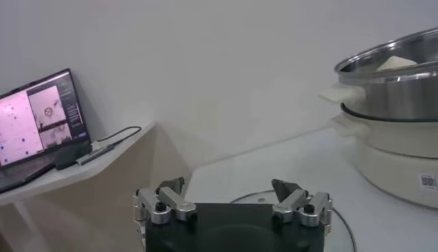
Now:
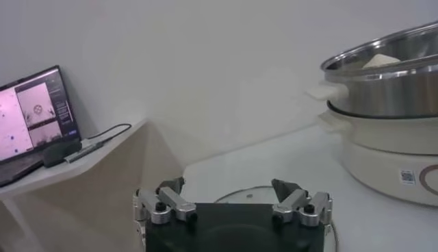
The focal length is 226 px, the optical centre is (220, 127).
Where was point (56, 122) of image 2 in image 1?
[66, 124]
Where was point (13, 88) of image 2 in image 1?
[25, 91]
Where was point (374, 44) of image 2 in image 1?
[389, 46]
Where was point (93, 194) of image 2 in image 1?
[101, 196]
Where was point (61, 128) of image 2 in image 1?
[71, 130]
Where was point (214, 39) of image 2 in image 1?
[224, 42]
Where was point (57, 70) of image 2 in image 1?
[68, 73]
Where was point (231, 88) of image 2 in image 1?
[240, 91]
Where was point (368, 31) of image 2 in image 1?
[380, 33]
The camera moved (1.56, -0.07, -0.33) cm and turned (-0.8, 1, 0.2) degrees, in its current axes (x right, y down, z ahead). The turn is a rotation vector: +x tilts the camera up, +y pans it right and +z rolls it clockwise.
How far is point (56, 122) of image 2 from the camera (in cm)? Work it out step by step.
Same point in image 1: (66, 124)
Lens distortion: small
With the camera's turn undone = (66, 124) rotated by (0.8, -1, -0.2) degrees = (60, 121)
Disparity in x = 60 − 56 = 4 px, too small to triangulate
Depth ≈ 71.4 cm
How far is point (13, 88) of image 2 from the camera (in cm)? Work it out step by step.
Same point in image 1: (25, 91)
Lens distortion: small
With the camera's turn undone = (25, 91) rotated by (0.8, -1, -0.2) degrees = (17, 88)
Disparity in x = 17 − 13 = 4 px, too small to triangulate
Depth ≈ 72.2 cm
